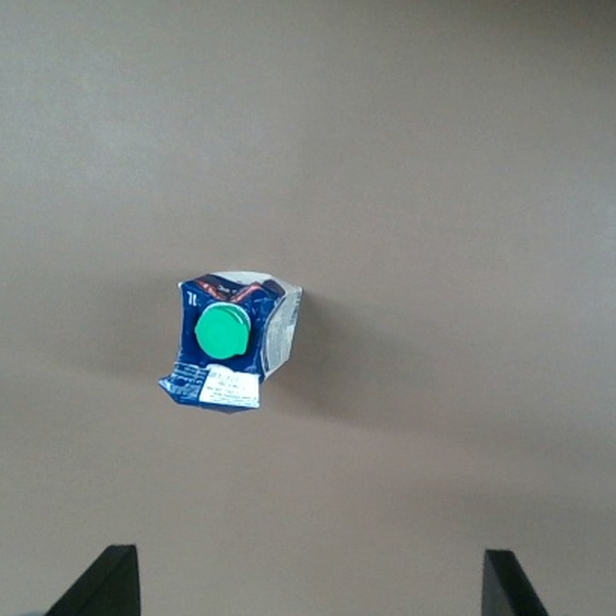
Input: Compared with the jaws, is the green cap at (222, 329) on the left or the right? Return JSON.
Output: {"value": "left"}
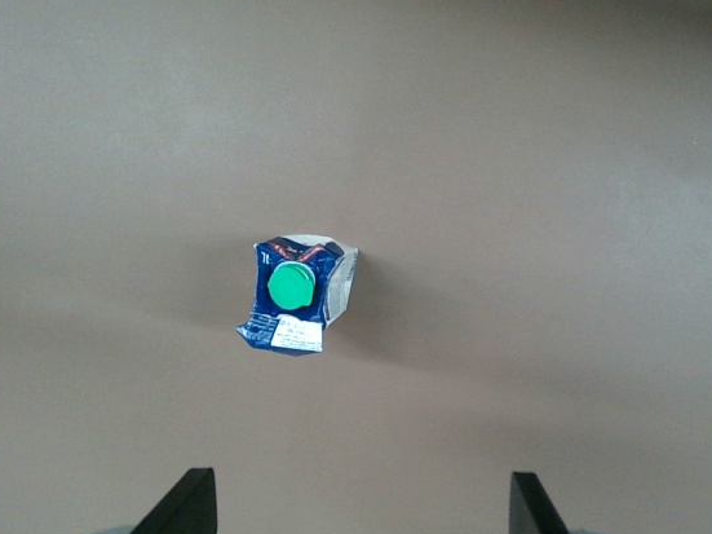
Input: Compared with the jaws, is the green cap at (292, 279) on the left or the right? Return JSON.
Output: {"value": "left"}
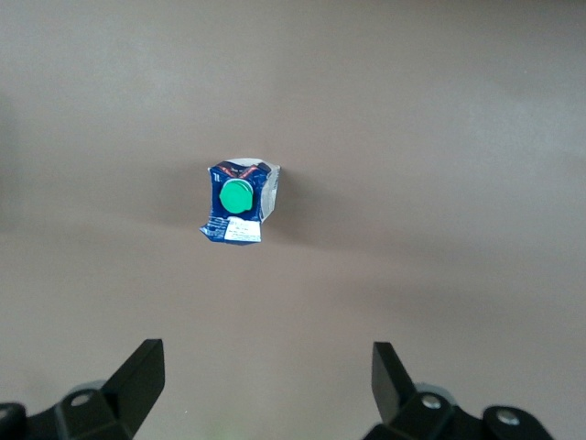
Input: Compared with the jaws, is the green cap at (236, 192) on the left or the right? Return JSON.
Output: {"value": "left"}
